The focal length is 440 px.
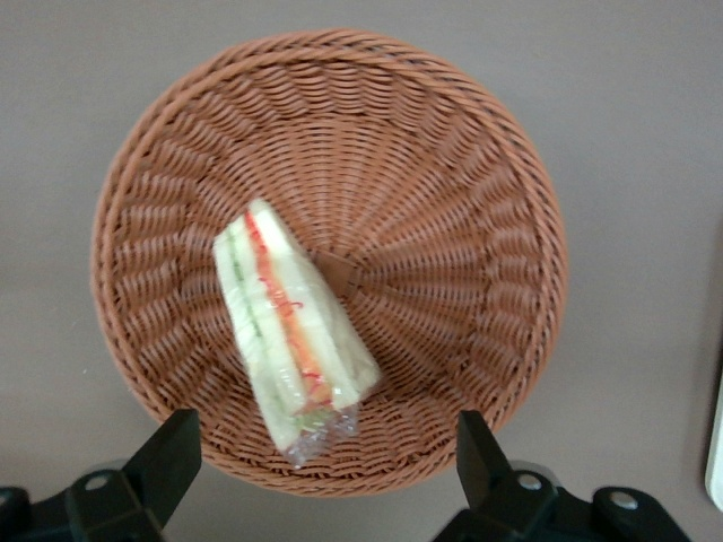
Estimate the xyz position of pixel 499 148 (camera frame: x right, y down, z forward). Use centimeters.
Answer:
(7.8, -7.4, 25.3)

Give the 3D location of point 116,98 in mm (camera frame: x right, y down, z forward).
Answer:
(-171, -123, 301)

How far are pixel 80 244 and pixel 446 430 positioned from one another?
0.295 m

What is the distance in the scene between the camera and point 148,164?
0.261 meters

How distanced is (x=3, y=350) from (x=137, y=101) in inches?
8.57

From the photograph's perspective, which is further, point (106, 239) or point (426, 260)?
point (426, 260)

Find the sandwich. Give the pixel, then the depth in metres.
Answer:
(292, 337), 0.229 metres

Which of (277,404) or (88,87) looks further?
(88,87)

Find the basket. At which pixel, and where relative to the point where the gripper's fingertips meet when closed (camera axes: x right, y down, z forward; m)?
(452,203), offset (0.072, -0.103, 0.137)

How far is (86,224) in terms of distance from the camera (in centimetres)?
31.7

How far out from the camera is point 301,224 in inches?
11.94

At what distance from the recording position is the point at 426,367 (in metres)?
0.324

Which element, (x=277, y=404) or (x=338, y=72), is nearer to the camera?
(x=277, y=404)

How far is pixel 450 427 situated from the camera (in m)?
0.299

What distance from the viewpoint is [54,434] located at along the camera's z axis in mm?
349

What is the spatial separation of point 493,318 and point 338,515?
8.30 inches

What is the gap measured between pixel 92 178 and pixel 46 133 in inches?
1.63

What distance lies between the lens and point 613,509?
9.2 cm

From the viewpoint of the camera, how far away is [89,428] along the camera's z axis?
34.8cm
